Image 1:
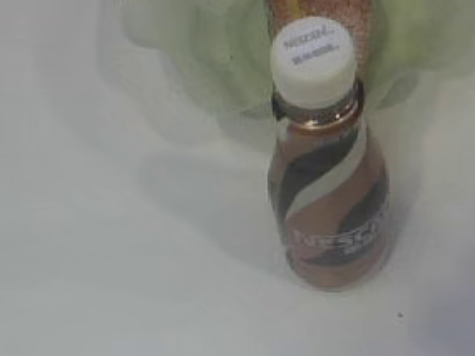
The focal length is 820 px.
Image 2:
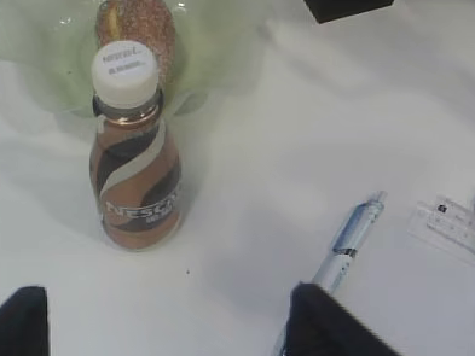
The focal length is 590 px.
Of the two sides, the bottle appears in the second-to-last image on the right.
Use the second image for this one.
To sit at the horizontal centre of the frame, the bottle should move right.
